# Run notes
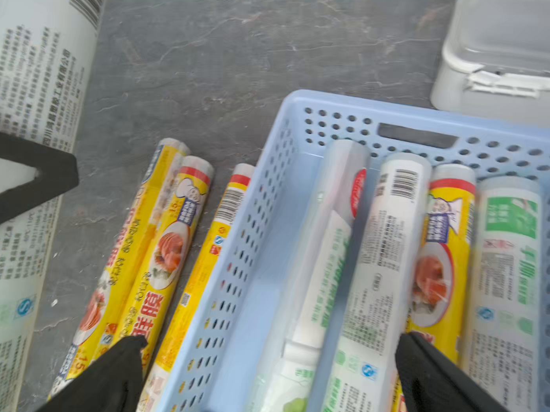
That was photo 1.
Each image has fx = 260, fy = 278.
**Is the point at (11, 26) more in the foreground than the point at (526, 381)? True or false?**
True

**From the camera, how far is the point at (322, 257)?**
Around 25cm

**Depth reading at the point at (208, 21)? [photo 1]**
Around 48cm

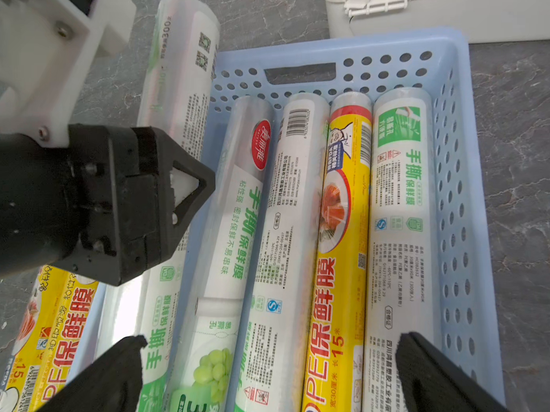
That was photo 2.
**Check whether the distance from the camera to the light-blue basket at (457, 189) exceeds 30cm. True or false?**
False

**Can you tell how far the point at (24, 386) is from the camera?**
Around 24cm

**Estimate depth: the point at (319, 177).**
Around 24cm

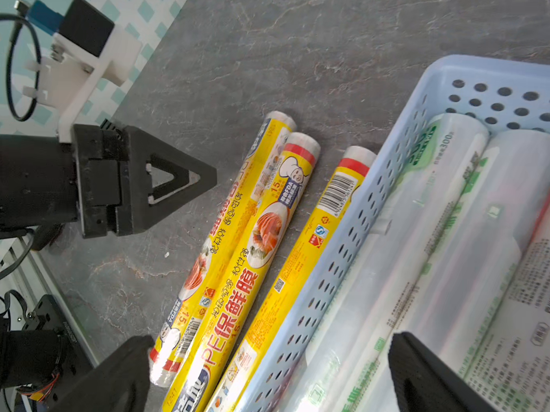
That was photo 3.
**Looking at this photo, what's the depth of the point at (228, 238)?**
Around 29cm

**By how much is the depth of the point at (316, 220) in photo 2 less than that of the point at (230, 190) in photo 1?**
7cm

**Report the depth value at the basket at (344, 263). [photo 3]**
Around 23cm

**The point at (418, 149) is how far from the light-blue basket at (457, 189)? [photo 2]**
Around 5cm

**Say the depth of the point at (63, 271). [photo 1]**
Around 33cm

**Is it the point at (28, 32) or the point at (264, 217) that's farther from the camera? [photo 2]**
The point at (264, 217)

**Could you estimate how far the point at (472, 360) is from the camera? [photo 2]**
Around 14cm

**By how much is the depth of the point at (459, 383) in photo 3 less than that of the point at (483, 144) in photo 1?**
17cm

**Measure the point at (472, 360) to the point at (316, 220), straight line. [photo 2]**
Around 13cm

